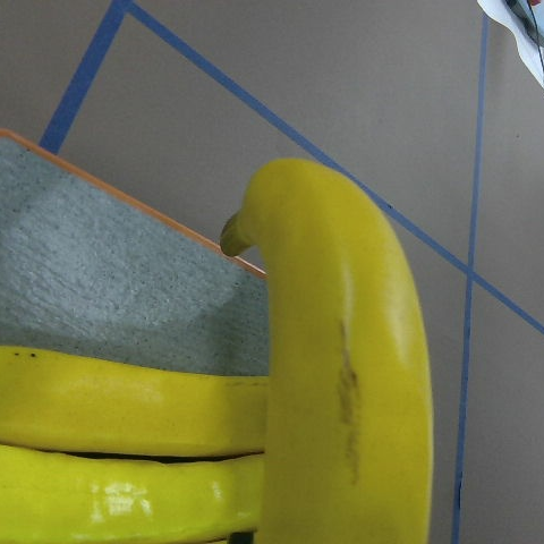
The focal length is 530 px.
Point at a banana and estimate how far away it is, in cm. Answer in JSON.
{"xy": [348, 458], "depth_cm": 10.8}
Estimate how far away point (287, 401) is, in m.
0.120
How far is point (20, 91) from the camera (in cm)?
27.2
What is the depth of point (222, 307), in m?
0.262
